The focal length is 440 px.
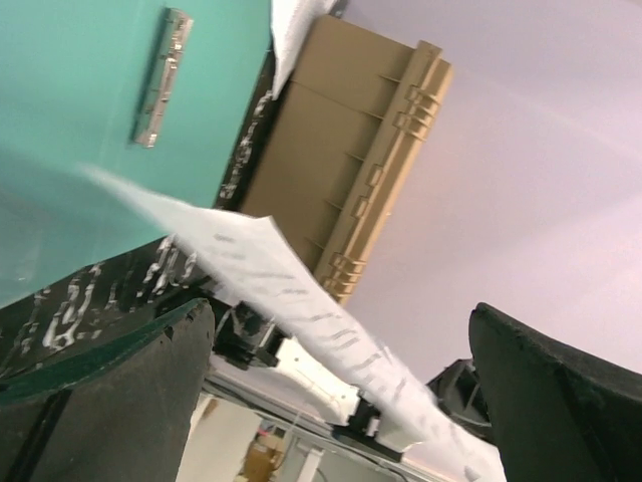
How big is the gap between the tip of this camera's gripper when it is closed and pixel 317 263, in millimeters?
506

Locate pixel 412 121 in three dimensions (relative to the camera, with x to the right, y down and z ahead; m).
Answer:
(0.130, -0.169, 0.605)

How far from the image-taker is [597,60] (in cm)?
77.3

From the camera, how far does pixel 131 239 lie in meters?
0.402

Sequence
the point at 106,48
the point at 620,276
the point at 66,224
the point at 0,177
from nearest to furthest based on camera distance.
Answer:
the point at 0,177 < the point at 106,48 < the point at 66,224 < the point at 620,276

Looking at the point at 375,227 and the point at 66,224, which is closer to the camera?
the point at 66,224

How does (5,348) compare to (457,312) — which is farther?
(457,312)

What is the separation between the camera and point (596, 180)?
2.613 feet

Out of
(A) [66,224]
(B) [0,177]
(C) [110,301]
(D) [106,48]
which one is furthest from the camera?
(C) [110,301]

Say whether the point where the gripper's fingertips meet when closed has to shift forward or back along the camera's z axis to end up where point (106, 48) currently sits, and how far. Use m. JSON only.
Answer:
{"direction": "forward", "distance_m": 0.116}

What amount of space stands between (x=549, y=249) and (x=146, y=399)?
0.880 meters

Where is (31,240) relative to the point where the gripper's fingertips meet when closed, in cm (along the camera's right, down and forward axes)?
(-18.5, -1.9, 12.7)

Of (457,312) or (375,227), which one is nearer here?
(375,227)

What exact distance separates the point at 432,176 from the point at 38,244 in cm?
70.6

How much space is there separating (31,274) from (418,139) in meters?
0.502

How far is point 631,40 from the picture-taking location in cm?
75.9

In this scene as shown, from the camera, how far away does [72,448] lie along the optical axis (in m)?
0.069

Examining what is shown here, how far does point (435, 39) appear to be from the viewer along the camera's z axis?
2.696 ft

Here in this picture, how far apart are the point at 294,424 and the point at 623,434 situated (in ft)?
3.128

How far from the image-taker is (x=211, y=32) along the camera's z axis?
0.374 metres

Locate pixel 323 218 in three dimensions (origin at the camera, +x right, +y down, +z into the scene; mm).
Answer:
(5, -34, 648)

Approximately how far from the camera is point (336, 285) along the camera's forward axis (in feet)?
2.143

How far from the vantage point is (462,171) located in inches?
33.05

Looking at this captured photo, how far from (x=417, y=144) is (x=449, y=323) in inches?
16.45

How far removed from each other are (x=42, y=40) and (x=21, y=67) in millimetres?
17

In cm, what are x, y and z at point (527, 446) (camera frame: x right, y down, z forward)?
(4.4, 4.4, 8.9)

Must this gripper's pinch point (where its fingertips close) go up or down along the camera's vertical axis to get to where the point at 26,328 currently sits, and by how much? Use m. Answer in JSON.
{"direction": "down", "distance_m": 0.043}
